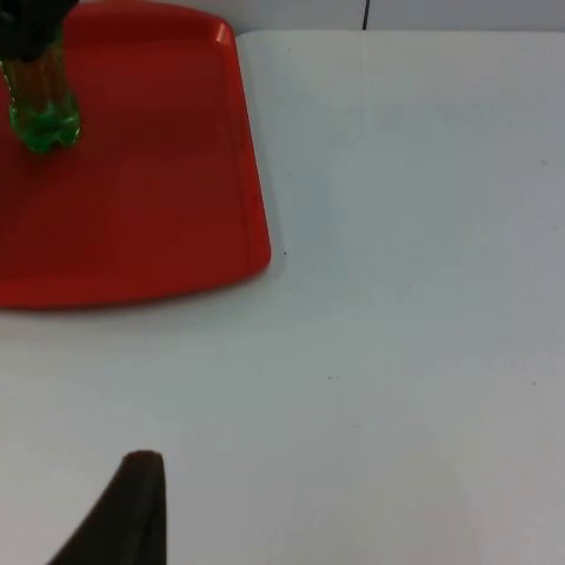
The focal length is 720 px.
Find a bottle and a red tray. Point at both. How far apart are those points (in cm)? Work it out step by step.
Bottle: at (45, 112), depth ≈ 58.4 cm
Red tray: at (146, 212), depth ≈ 55.8 cm
Gap in the image plane ≈ 11.8 cm
Depth gap = 58.4 - 55.8 = 2.6 cm
Total distance = √(gap in the image plane² + depth gap²) = √(11.8² + 2.6²) = 12.1 cm
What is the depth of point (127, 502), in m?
0.095
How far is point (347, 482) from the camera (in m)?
0.411
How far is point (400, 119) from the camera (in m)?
0.626
